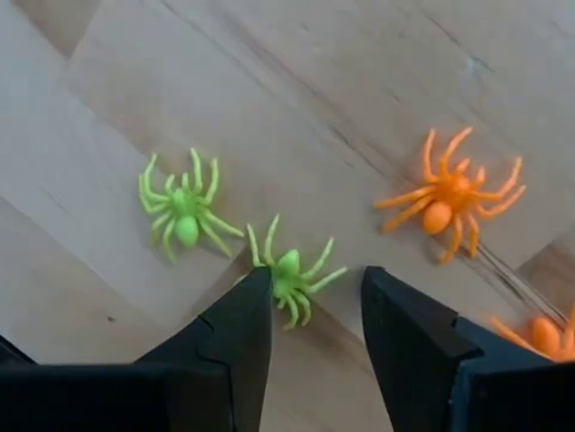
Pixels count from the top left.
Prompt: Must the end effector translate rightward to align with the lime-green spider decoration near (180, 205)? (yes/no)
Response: No

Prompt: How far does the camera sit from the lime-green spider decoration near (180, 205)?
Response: Approximately 0.100 m

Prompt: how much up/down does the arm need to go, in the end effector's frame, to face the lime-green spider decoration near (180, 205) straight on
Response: 0.023 m up

